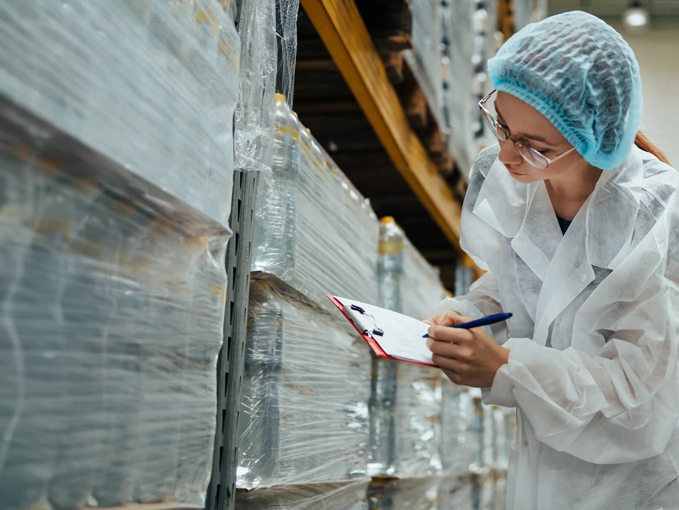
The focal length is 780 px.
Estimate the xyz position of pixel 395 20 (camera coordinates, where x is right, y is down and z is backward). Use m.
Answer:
(0.21, -0.86, -2.84)

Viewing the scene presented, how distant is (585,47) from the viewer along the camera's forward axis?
5.20 feet

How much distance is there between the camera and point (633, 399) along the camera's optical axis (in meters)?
1.54

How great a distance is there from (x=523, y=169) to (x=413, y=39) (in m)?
1.43

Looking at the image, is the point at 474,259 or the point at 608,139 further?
the point at 474,259

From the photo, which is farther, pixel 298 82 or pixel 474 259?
pixel 298 82

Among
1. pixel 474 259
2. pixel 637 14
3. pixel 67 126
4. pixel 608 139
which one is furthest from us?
pixel 637 14

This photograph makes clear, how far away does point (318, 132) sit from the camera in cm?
346

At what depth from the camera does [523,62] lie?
1600 mm

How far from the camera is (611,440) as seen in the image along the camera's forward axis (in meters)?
1.57

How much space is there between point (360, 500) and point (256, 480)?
741 millimetres

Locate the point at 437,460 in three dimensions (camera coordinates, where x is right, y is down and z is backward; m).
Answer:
(0.48, 1.00, -3.77)

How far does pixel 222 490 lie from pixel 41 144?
3.02ft

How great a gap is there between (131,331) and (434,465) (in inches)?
112

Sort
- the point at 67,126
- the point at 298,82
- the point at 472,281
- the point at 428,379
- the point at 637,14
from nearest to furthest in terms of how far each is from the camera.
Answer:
the point at 67,126 < the point at 298,82 < the point at 428,379 < the point at 472,281 < the point at 637,14

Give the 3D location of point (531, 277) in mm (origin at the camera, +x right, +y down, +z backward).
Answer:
(454, 53, -1828)

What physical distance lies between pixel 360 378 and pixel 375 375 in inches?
16.7

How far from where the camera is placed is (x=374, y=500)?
8.24ft

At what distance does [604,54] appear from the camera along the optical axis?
1.57 m

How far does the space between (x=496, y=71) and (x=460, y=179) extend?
9.49ft

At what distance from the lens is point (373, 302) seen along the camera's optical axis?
2.84 meters

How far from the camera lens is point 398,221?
4832mm

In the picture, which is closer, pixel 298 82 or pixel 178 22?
pixel 178 22
